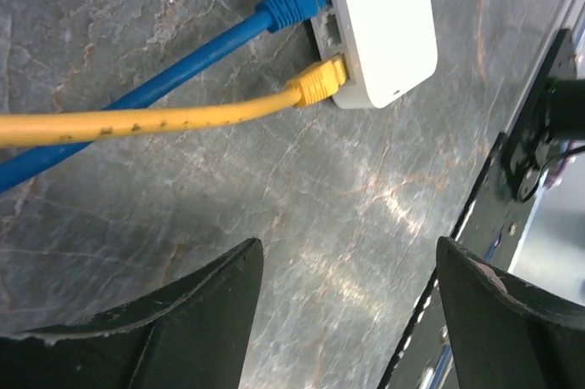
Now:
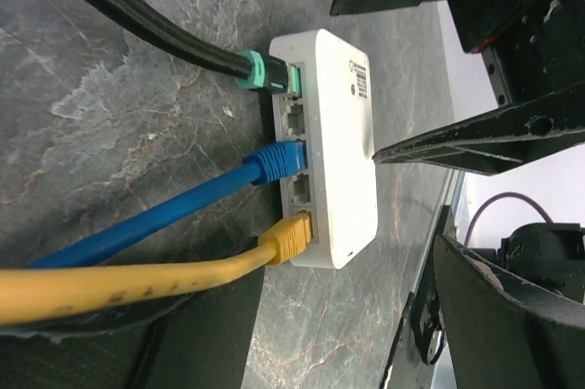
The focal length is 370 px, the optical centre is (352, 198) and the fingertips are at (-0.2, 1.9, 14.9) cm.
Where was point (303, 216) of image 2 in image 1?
[333, 59]
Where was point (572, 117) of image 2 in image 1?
out of view
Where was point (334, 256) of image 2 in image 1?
[371, 96]
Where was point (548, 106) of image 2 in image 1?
out of view
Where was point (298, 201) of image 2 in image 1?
[332, 43]
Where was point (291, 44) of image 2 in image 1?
out of view
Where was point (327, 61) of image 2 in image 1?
out of view
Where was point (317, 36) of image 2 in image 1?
out of view
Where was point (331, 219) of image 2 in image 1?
[363, 59]
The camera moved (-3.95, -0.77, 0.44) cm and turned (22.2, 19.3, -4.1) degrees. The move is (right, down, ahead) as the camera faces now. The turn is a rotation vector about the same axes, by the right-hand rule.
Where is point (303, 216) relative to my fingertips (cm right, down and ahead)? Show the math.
Match in image 1: (333, 59)
Lens distortion: small
Without the rotation = (333, 59) rotated by (-22.2, -19.3, 4.1) degrees = (210, 200)
Shift in x = 210 − 303 = -93 px
Pixels from centre = 210 − 352 = -142 px
Depth = (focal length × move right − pixels from centre × move ahead) / shift = (370 × (-3.95) − (-142) × 0.44) / (-93) = (-1461.5 − (-62.48)) / (-93) = -1399.02 / (-93) = 15.0 cm
Right of the camera = (x − centre x) × depth / focal length = (303 − 352) × 15.0 / 370 = -2.0 cm
Down from the camera = (y − centre y) × depth / focal length = (216 − 198) × 15.0 / 370 = 0.7 cm
Offset = (right, down, depth) − fingertips = (-2.0, 0.7, 15.0) − (-0.2, 1.9, 14.9) = (-1.8, -1.2, 0.1) cm
Between the fingers? maybe
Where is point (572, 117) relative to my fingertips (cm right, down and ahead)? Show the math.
Match in image 1: out of view, so can't triangulate
Estimated depth ≈ 15.1 cm
Right of the camera = (x − centre x) × depth / focal length = (572 − 352) × 15.1 / 370 = 9.0 cm
Down from the camera = (y − centre y) × depth / focal length = (117 − 198) × 15.1 / 370 = -3.3 cm
Offset = (right, down, depth) − fingertips = (9.0, -3.3, 15.1) − (-0.2, 1.9, 14.9) = (9.2, -5.2, 0.2) cm
Between the fingers? no
